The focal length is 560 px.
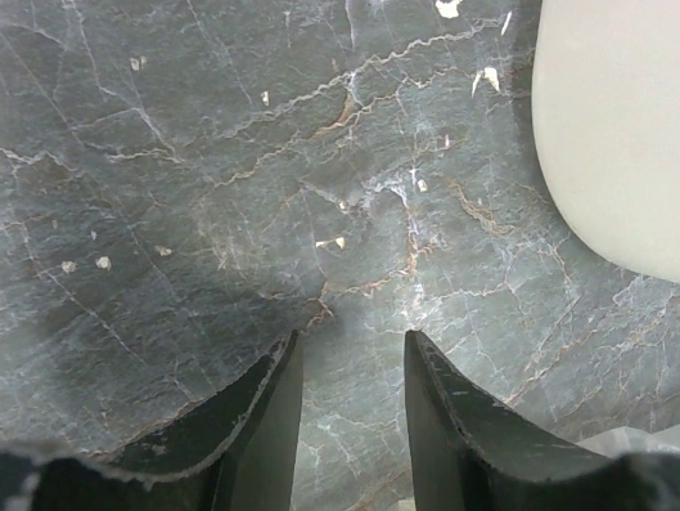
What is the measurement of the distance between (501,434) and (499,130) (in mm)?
120

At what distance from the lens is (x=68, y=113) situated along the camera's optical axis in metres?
0.121

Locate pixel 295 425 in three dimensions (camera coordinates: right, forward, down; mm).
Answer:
(-10, 125, 38)

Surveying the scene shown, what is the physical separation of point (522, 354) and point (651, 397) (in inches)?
3.47

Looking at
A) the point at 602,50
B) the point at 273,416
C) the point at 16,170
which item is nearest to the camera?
the point at 273,416

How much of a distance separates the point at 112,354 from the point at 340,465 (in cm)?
7.4

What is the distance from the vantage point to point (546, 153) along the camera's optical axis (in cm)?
17.1

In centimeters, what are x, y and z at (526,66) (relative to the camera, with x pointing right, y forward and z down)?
(6.0, 18.0, -6.1)

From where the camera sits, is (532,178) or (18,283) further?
(532,178)

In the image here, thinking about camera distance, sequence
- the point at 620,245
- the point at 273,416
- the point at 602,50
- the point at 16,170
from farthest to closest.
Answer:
the point at 620,245 > the point at 602,50 > the point at 16,170 > the point at 273,416

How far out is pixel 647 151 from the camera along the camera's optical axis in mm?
141

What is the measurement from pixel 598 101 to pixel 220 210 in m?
0.105

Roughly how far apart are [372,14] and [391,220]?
56mm

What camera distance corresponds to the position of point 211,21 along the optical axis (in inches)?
5.22

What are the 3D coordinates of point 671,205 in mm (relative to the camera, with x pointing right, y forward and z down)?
(86, 141, -13)

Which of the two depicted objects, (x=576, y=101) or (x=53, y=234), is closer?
(x=53, y=234)

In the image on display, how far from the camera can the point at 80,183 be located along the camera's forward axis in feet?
0.406

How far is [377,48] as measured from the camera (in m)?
0.154

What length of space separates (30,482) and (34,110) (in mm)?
106

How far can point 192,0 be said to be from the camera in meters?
0.130

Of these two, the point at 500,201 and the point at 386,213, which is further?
the point at 500,201

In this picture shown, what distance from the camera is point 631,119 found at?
0.467 feet

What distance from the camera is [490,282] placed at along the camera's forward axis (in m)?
0.184
